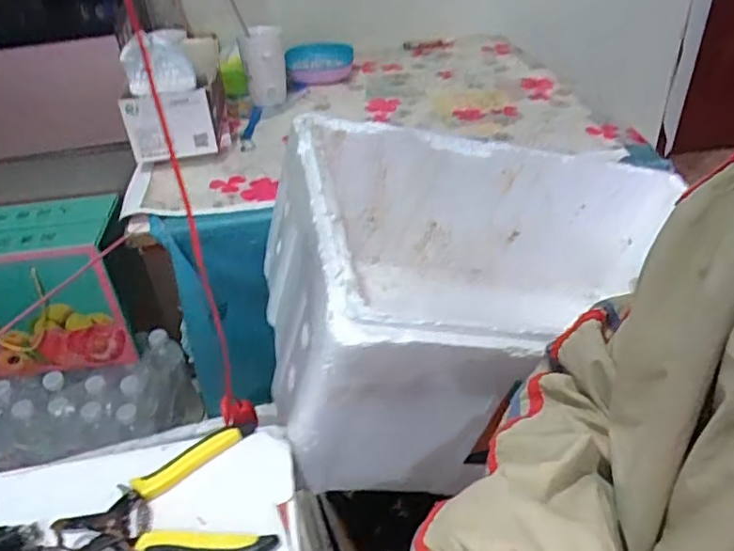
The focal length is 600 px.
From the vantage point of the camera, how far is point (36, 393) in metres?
0.929

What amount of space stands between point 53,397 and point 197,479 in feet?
1.913

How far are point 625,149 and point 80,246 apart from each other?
767 mm

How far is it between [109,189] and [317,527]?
2.021ft

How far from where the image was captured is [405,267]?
0.810 m

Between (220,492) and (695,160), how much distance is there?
1.804 meters

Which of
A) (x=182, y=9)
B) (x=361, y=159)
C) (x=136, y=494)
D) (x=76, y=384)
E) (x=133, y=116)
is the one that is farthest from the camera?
(x=182, y=9)

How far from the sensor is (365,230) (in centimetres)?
76.3

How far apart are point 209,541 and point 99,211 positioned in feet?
2.106

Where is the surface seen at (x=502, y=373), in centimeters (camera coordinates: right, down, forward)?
(10.5, 7.6, 46.9)

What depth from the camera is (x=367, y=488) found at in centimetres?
56.7

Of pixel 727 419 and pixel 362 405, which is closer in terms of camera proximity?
pixel 727 419

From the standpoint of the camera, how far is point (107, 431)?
34.82 inches

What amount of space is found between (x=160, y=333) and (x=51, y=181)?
0.303 meters

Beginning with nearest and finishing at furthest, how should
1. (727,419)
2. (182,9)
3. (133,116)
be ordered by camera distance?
(727,419)
(133,116)
(182,9)

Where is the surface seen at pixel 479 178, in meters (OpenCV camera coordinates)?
(0.137, -0.118, 0.734)

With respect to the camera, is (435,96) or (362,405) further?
(435,96)

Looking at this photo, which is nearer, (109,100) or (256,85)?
(109,100)

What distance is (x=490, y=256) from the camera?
2.684 ft

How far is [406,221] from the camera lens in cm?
76.2

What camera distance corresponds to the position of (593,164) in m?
0.773

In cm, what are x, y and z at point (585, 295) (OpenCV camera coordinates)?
(31.0, 2.9, 86.8)

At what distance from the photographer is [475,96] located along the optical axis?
1.003 metres
